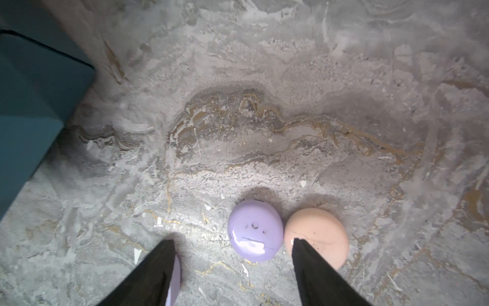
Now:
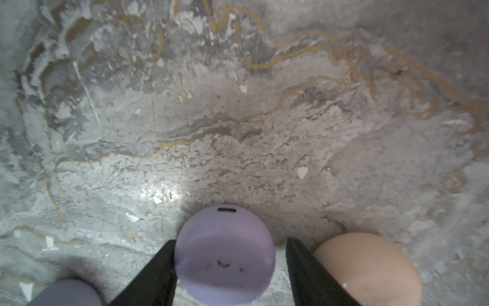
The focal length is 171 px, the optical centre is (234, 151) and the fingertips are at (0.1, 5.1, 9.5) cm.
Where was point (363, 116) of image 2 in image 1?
[332, 154]
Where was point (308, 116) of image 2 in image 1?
[303, 153]
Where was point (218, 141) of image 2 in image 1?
[257, 165]
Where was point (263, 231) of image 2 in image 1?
[277, 216]
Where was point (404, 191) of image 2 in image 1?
[366, 197]
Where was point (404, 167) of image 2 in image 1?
[362, 182]
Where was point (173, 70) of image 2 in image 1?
[237, 131]
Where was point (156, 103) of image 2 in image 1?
[228, 146]
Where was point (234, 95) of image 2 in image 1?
[265, 143]
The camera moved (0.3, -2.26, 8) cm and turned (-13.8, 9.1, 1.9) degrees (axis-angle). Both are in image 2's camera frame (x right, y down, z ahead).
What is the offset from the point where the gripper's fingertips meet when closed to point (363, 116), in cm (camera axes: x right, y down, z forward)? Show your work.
In image 1: (332, 154)
Lens distortion: small
Without the rotation = (332, 154) rotated by (13.8, -9.1, -1.9) degrees = (300, 111)
Shift in x = 300 - 363 = -63 px
Pixels from centre = 300 - 234 = 66 px
Depth = (focal length × move right - pixels from centre × move ahead) / shift = (171 × 0.3 - 66 × 8) / (-63) = (51.3 - 528) / (-63) = -476.7 / (-63) = 7.6 cm
Right of the camera ≈ 5.7 cm
Down from the camera ≈ -1.4 cm
From the fingertips = (right, down, depth) - fingertips = (5.7, -1.4, 7.6) - (0.1, 5.1, 9.5) = (5.6, -6.5, -1.9) cm
If I closed now, would that point be between the fingertips? no
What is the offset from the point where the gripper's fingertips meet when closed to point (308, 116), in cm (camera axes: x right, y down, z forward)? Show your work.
In image 1: (303, 153)
Lens distortion: small
Without the rotation = (303, 153) rotated by (13.8, -9.1, -1.9) degrees = (274, 110)
Shift in x = 274 - 308 = -34 px
Pixels from centre = 274 - 234 = 40 px
Depth = (focal length × move right - pixels from centre × move ahead) / shift = (171 × 0.3 - 40 × 8) / (-34) = (51.3 - 320) / (-34) = -268.7 / (-34) = 7.9 cm
Right of the camera = (x - centre x) × depth / focal length = (308 - 234) × 7.9 / 171 = 3.4 cm
Down from the camera = (y - centre y) × depth / focal length = (116 - 151) × 7.9 / 171 = -1.6 cm
From the fingertips = (right, down, depth) - fingertips = (3.4, -1.6, 7.9) - (0.1, 5.1, 9.5) = (3.3, -6.7, -1.6) cm
If I closed now, would that point be between the fingertips? no
